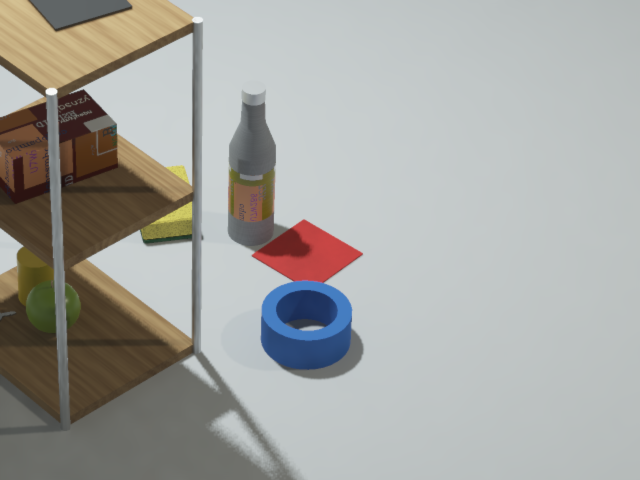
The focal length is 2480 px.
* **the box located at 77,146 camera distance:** 2.9 meters
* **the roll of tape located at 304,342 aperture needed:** 0.1 meters
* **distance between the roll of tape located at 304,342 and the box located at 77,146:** 0.4 meters
